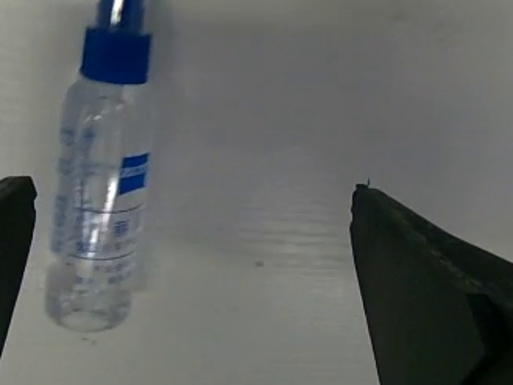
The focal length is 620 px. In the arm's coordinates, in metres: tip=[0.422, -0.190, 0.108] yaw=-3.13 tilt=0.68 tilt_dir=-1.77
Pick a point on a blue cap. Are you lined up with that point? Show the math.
Blue cap: at (117, 44)
Where the gripper would land, going straight down: (161, 122)
Gap right in the picture ≈ -0.016 m
Gap up in the picture ≈ 0.031 m
Picture right, in the arm's axes = (cos(yaw), sin(yaw)) = (cos(-3.13), sin(-3.13)) = (-1.000, -0.012)
Picture up, in the arm's axes = (-sin(yaw), cos(yaw)) = (0.012, -1.000)
Move = gap right · picture right + gap up · picture up = -0.016 · (-1.000, -0.012) + 0.031 · (0.012, -1.000) = (0.016, -0.031) m
New position = tip + move = (0.422, -0.190) + (0.016, -0.031) = (0.438, -0.221) m
Distance to move = √(0.016² + (-0.031)²) = 0.035 m
Lined up (within 0.02 m)? 0.035 ≥ 0.02, so no
